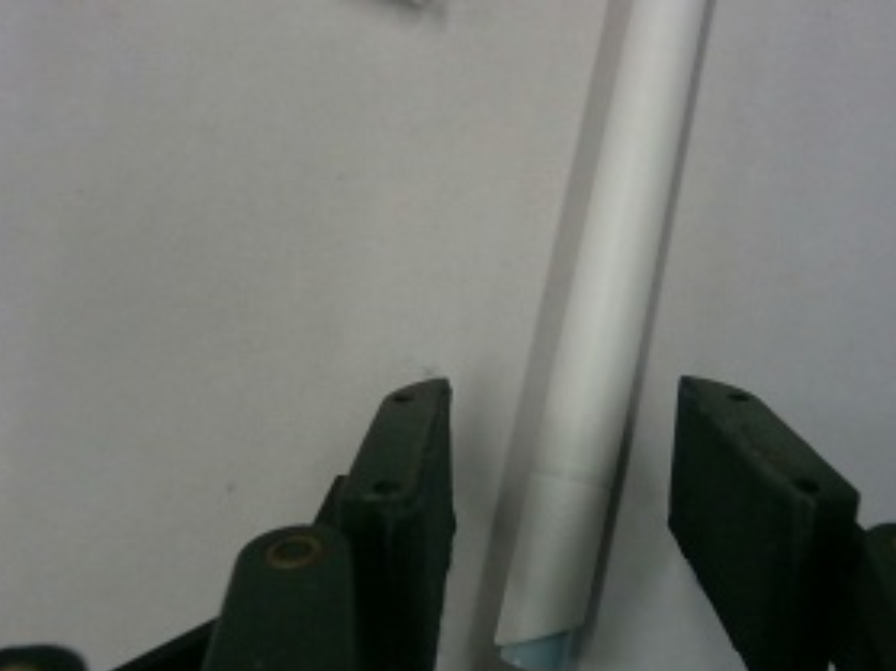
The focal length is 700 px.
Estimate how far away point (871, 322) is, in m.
0.119
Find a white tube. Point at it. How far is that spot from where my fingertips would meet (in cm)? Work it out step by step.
Where the fingertips would meet: at (566, 431), depth ≈ 11.4 cm
White tube: at (659, 46), depth ≈ 12.1 cm
Forward = object depth - fingertip depth = 12.1 - 11.4 = 0.7 cm
Right of the fingertips ≈ 1.7 cm
Down from the fingertips ≈ -6.7 cm
Straight-line distance = √(forward² + right² + down²) = √(0.7² + 1.7² + (-6.7)²) = 6.9 cm
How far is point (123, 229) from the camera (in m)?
0.125
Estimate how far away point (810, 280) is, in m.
0.120
